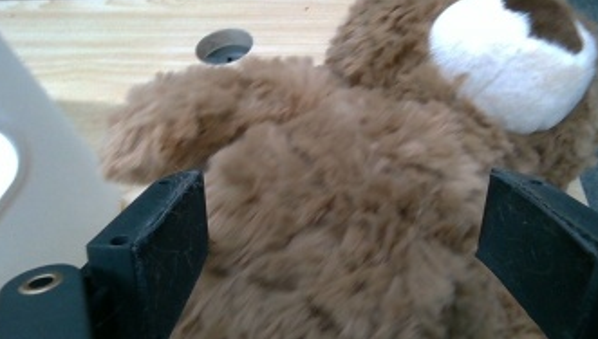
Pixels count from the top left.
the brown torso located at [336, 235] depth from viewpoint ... 0.107 meters
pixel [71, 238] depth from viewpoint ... 0.192 meters
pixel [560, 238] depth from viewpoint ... 0.071 meters
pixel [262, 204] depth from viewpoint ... 0.111 meters
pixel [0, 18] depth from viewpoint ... 0.418 meters
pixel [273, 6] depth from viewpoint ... 0.372 meters
